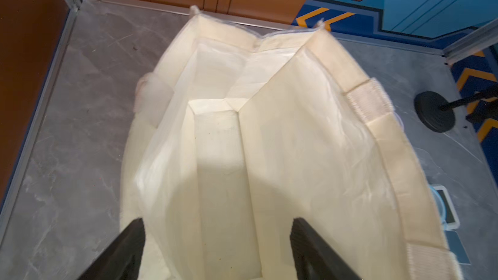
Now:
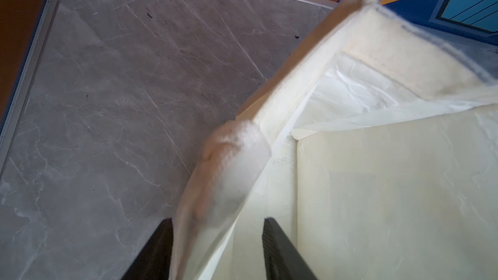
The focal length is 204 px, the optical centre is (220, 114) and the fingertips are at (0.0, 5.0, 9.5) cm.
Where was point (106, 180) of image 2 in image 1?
[101, 172]
